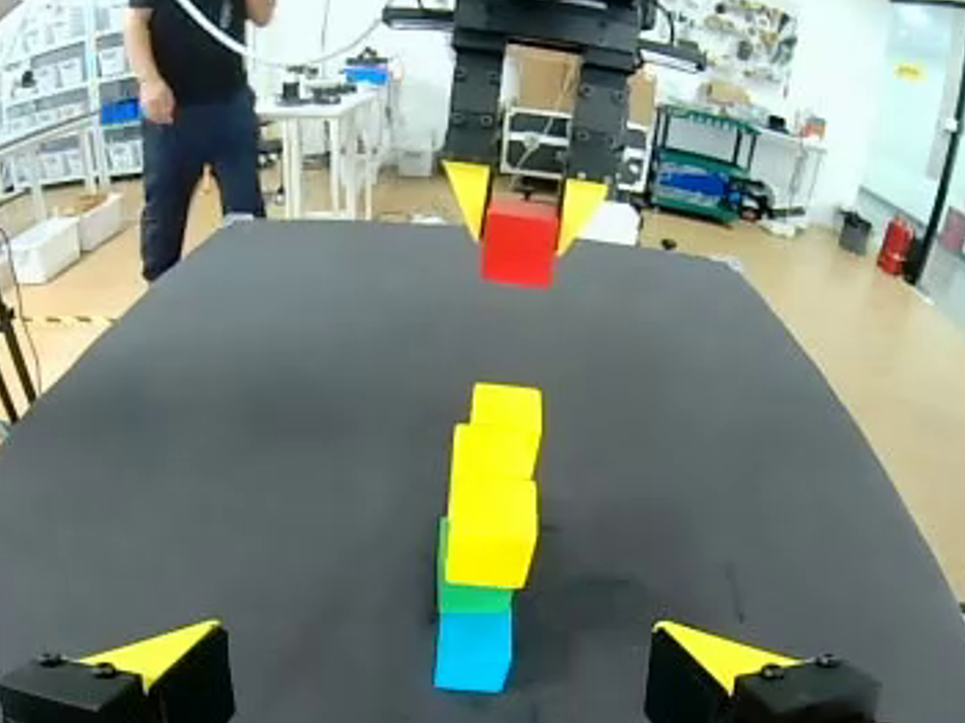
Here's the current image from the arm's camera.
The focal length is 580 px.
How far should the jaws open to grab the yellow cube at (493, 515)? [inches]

1.2 in

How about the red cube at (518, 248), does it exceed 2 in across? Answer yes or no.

no

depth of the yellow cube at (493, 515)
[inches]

8.0 in

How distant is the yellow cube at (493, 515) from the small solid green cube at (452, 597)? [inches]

2.0 in

